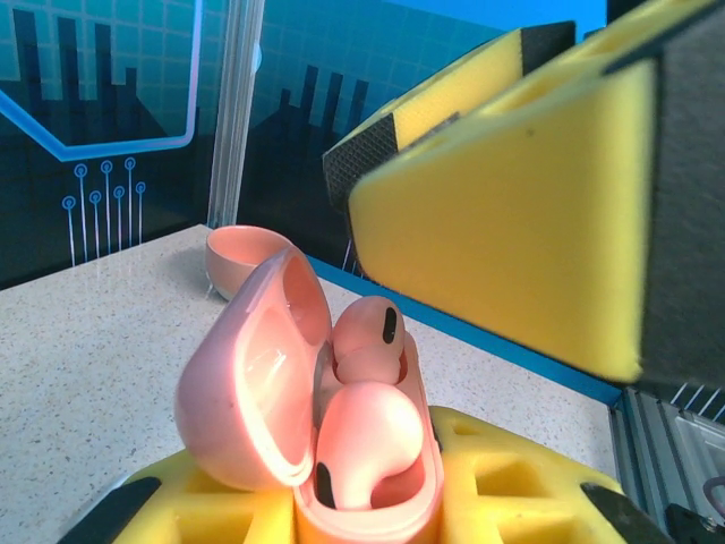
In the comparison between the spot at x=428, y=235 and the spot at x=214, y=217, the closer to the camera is the spot at x=428, y=235.
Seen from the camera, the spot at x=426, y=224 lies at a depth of 5.9 cm.
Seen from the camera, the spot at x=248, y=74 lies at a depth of 70.8 cm.
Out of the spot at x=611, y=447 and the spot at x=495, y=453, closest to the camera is the spot at x=495, y=453.
